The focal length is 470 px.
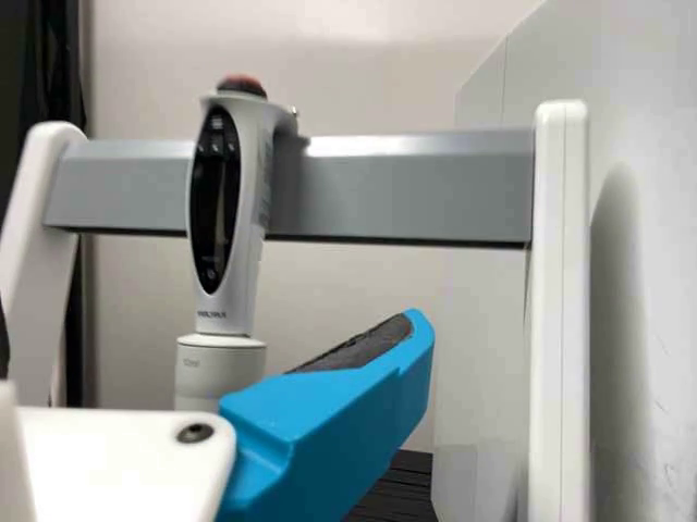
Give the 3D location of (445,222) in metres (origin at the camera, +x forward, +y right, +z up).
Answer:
(0.204, 0.042, 0.017)

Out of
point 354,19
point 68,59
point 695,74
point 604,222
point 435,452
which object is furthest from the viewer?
point 68,59

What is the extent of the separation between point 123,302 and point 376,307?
21.39 inches

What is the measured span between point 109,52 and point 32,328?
96.1cm

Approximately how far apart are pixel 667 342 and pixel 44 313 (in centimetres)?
29.8

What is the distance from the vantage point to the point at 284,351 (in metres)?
0.92

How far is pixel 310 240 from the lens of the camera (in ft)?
0.74

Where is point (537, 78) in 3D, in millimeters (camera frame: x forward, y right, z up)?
(295, 116, 113)

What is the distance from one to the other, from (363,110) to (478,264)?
58.4cm

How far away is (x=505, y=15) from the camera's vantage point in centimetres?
82.7

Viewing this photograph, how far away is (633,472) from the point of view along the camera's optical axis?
0.19 m

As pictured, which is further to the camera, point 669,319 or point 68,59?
point 68,59

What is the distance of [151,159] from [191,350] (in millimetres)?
115

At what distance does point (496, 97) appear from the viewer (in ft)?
1.20

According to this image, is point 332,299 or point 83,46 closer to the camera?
point 332,299

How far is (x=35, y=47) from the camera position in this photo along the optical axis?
3.210ft

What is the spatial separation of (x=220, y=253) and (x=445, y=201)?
0.10 metres

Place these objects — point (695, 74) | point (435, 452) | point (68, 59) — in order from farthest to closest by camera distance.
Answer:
point (68, 59) > point (435, 452) > point (695, 74)

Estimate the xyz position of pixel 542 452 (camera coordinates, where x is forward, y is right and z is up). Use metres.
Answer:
(0.173, 0.070, -0.069)

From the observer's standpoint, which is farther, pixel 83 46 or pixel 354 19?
pixel 83 46

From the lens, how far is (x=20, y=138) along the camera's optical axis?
96.8 centimetres

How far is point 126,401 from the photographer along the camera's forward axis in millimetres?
1029

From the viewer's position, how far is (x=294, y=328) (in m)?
0.91
